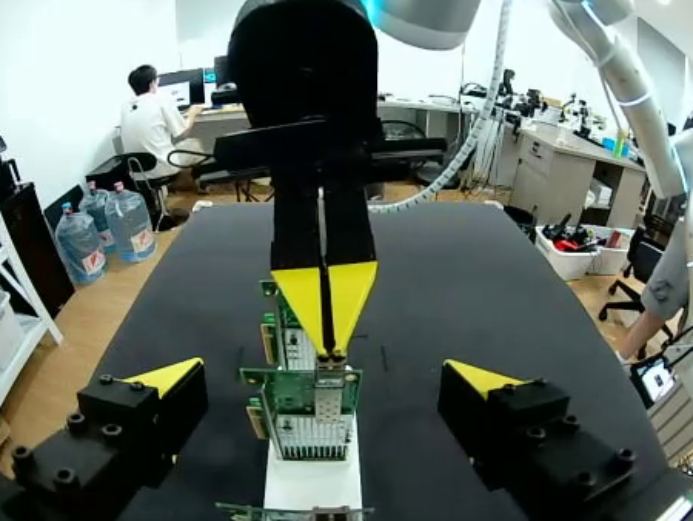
Say which is more distant from the camera: point (468, 379) or point (179, 48). Reply in plain English.
Of point (468, 379) and point (179, 48), the one sitting further away is point (179, 48).

Between point (274, 25) and point (179, 48), what's the distance? Reply in plain English.
Point (179, 48) lies at a distance from point (274, 25) of about 338.1 cm.

If I'm looking through this camera, how far away is point (250, 436)? Reply in plain English.
From the viewpoint of this photo, point (250, 436) is 26.6 cm away.

Next: depth of point (428, 60) minus depth of point (274, 25). Reply in plain English.
Relative to the camera, point (428, 60) is deeper than point (274, 25) by 238.2 cm.

Does point (53, 230) sit beyond the 360 cm mark from the camera?
No.

Depth of point (442, 289) from the viewer? Reply in plain English.
Along the camera's viewing axis, point (442, 289) is 46.0 cm out.

